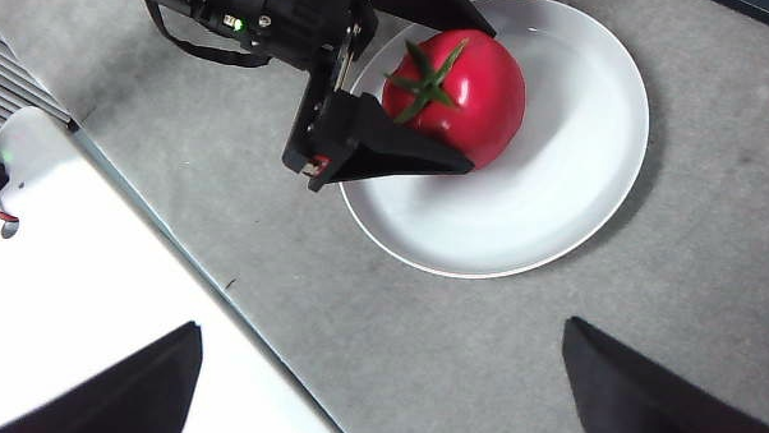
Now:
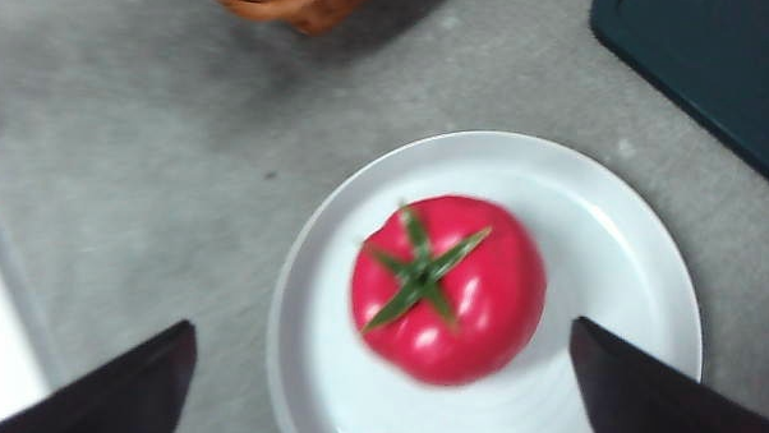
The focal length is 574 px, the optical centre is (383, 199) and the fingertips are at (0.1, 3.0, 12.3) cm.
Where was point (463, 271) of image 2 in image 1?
[455, 74]
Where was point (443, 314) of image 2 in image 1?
[448, 105]
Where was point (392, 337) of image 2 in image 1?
[416, 125]
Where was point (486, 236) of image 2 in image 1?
[468, 48]
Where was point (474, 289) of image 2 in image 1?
[465, 84]
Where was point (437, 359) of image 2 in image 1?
[448, 134]
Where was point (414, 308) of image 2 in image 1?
[427, 106]
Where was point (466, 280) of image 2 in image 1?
[459, 79]
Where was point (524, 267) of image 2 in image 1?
[501, 65]
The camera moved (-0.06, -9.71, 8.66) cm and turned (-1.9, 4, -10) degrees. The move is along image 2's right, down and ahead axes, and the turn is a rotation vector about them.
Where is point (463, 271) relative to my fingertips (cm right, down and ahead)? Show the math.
In image 1: (455, 74)
Lens distortion: small
Corrected for the turn = (455, 74) rotated by (1.9, -4, 10) degrees = (437, 66)
Disparity in y = 66 − 271 = -205 px
Pixels from centre = 66 − 199 = -133 px
Depth = (focal length × move down − pixels from centre × move ahead) ÷ disparity = (574 × (-9.71) − (-133) × 8.66) ÷ (-205) = (-5573.54 − (-1151.78)) ÷ (-205) = -4421.76 ÷ (-205) = 21.6 cm
Right of the camera = (x − centre x) × depth ÷ focal length = (463 − 383) × 21.6 ÷ 574 = 3.0 cm
Down from the camera = (y − centre y) × depth ÷ focal length = (271 − 199) × 21.6 ÷ 574 = 2.7 cm
Offset = (right, down, depth) − fingertips = (3.0, 2.7, 21.6) − (0.1, 3.0, 12.3) = (2.9, -0.3, 9.3) cm
Between the fingers? no
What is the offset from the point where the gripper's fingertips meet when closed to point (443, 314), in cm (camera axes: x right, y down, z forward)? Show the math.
In image 1: (448, 105)
Lens distortion: small
Corrected for the turn = (448, 105) rotated by (1.9, -4, 10) degrees = (425, 95)
Disparity in y = 95 − 314 = -219 px
Pixels from centre = 95 − 199 = -104 px
Depth = (focal length × move down − pixels from centre × move ahead) ÷ disparity = (574 × (-9.71) − (-104) × 8.66) ÷ (-219) = (-5573.54 − (-900.64)) ÷ (-219) = -4672.9 ÷ (-219) = 21.3 cm
Right of the camera = (x − centre x) × depth ÷ focal length = (443 − 383) × 21.3 ÷ 574 = 2.2 cm
Down from the camera = (y − centre y) × depth ÷ focal length = (314 − 199) × 21.3 ÷ 574 = 4.3 cm
Offset = (right, down, depth) − fingertips = (2.2, 4.3, 21.3) − (0.1, 3.0, 12.3) = (2.1, 1.3, 9.0) cm
Between the fingers? no
